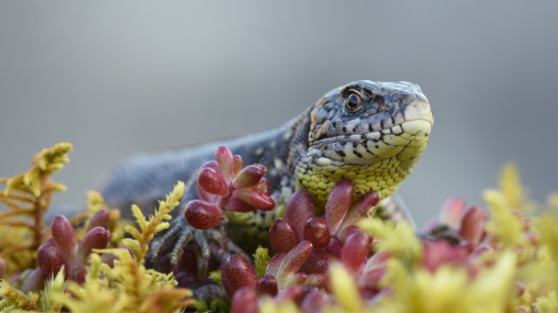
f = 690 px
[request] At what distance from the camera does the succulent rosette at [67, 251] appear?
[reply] About 9.6 centimeters.
